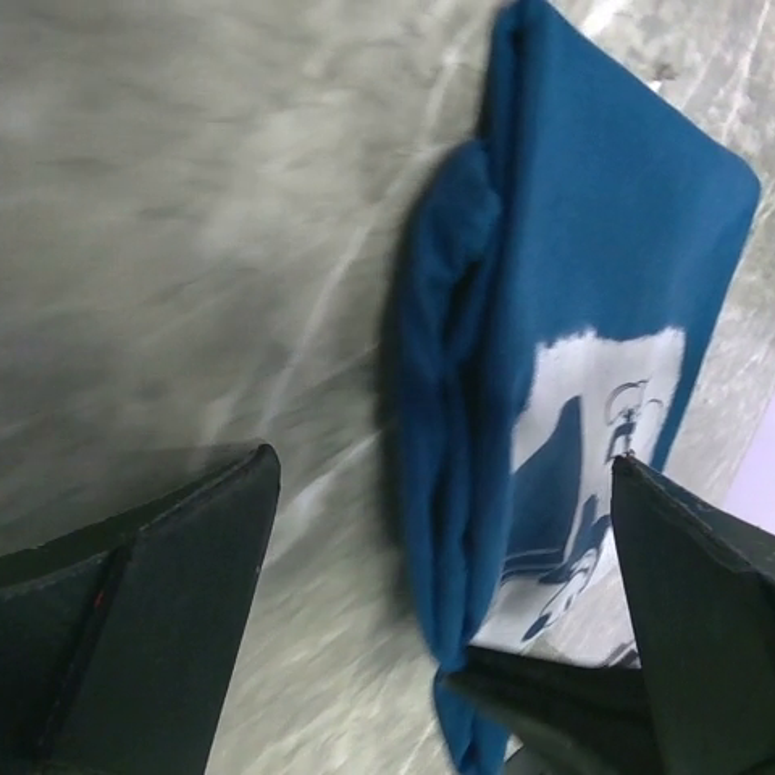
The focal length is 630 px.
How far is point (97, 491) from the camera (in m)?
0.121
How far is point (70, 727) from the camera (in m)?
0.074
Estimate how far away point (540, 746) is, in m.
0.181
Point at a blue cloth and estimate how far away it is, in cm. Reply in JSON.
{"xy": [577, 234], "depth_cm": 18.7}
